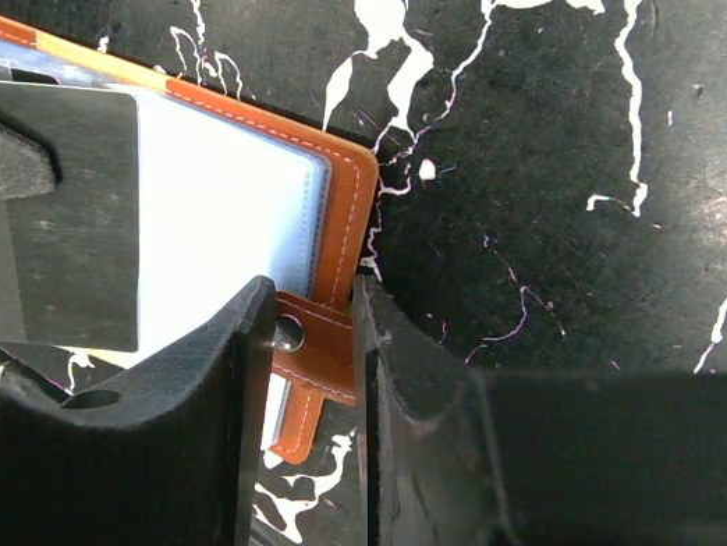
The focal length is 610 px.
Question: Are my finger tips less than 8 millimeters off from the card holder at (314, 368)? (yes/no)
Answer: no

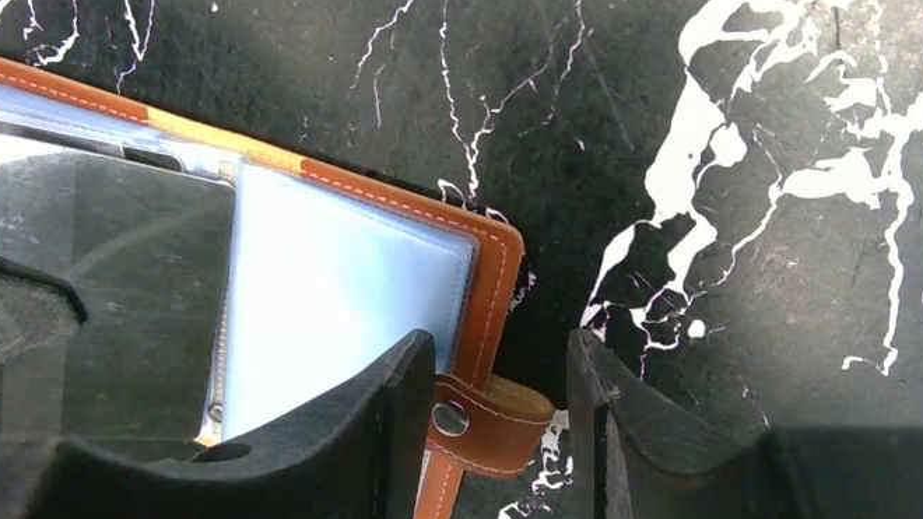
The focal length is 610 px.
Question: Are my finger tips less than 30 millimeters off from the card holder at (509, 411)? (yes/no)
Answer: yes

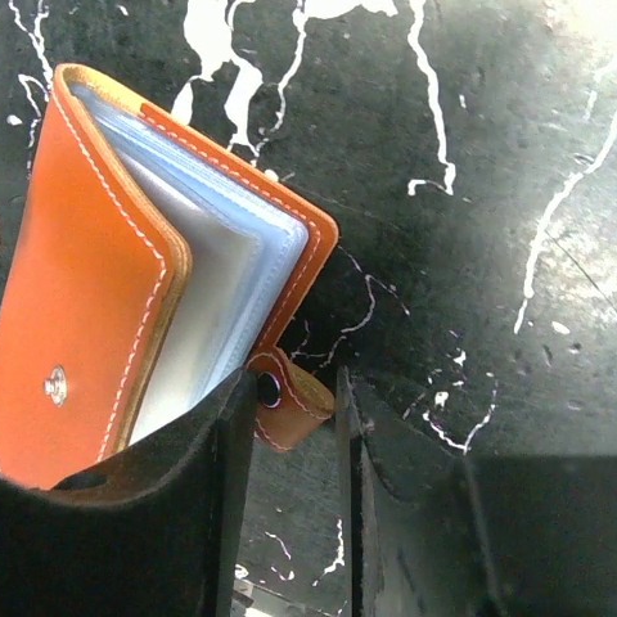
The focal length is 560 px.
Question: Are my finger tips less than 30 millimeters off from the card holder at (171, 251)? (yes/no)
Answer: no

